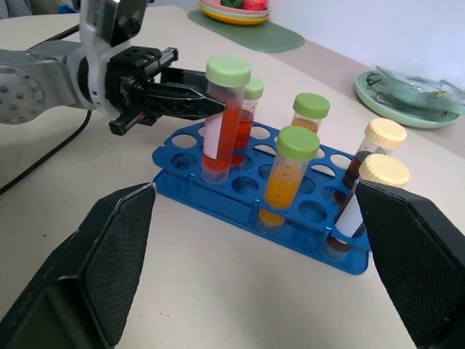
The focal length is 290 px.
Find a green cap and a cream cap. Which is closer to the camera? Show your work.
Green cap: pixel (298, 143), depth ≈ 22.6 cm
Cream cap: pixel (385, 132), depth ≈ 25.5 cm
Depths: 22.6 < 25.5
Closer: green cap
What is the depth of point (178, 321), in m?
0.23
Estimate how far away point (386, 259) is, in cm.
8.2
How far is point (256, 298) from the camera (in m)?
0.25
